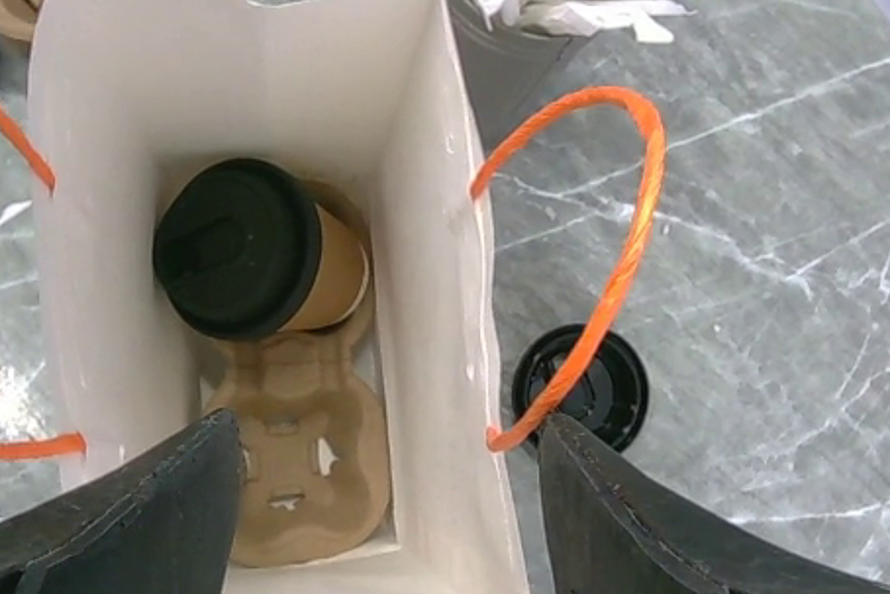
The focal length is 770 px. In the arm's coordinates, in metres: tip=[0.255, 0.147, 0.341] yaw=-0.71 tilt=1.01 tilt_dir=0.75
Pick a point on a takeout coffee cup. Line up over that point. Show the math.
Takeout coffee cup: pixel (255, 263)
Where the gripper would land: (321, 430)
Error right in the picture: about -0.036 m
Error up in the picture: about 0.076 m
Picture right, in the arm's axes = (cos(yaw), sin(yaw)) = (cos(-0.71), sin(-0.71)) = (0.758, -0.652)
Picture up, in the arm's axes = (-sin(yaw), cos(yaw)) = (0.652, 0.758)
Move = error right * picture right + error up * picture up = -0.036 * (0.758, -0.652) + 0.076 * (0.652, 0.758) = (0.022, 0.081) m
New position = tip + move = (0.255, 0.147) + (0.022, 0.081) = (0.277, 0.228) m
Length of the move = sqrt(0.022^2 + 0.081^2) = 0.084 m
Lined up before moving (within 0.02 m)? 0.084 >= 0.02, so no
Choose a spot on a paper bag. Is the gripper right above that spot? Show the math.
Paper bag: pixel (163, 77)
Where the gripper would land: (321, 430)
Error right in the picture: about -0.066 m
Error up in the picture: about 0.121 m
Picture right, in the arm's axes = (cos(yaw), sin(yaw)) = (cos(-0.71), sin(-0.71)) = (0.758, -0.652)
Picture up, in the arm's axes = (-sin(yaw), cos(yaw)) = (0.652, 0.758)
Move = error right * picture right + error up * picture up = -0.066 * (0.758, -0.652) + 0.121 * (0.652, 0.758) = (0.029, 0.135) m
New position = tip + move = (0.255, 0.147) + (0.029, 0.135) = (0.284, 0.282) m
Length of the move = sqrt(0.029^2 + 0.135^2) = 0.138 m
Lined up (within 0.02 m)? 0.138 >= 0.02, so no
